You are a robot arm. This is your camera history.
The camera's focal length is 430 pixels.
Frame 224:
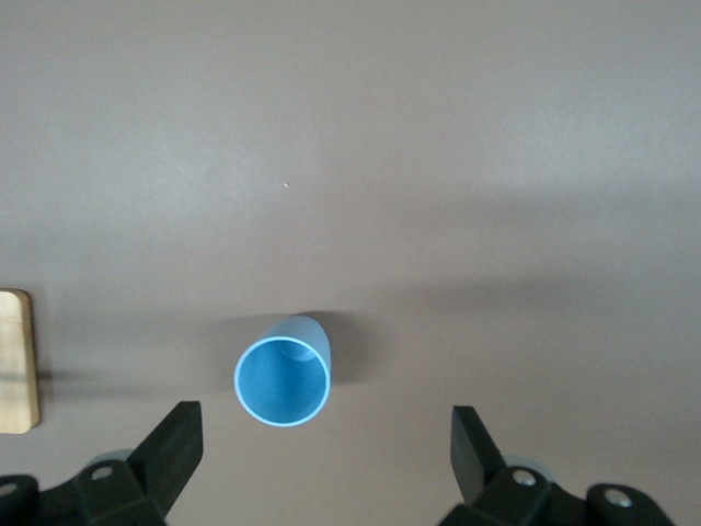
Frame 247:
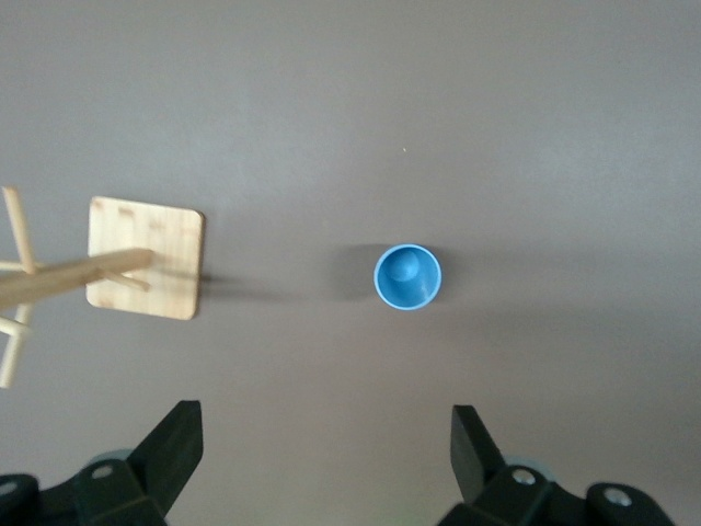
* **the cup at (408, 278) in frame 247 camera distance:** 24.0 inches
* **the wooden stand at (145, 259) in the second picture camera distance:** 23.4 inches
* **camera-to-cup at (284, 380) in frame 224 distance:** 16.6 inches
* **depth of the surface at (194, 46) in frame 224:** 15.8 inches
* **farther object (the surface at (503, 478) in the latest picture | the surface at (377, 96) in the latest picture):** The surface at (377, 96) in the latest picture
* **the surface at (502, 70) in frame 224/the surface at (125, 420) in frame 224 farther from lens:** The surface at (125, 420) in frame 224
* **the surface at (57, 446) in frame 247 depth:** 26.4 inches
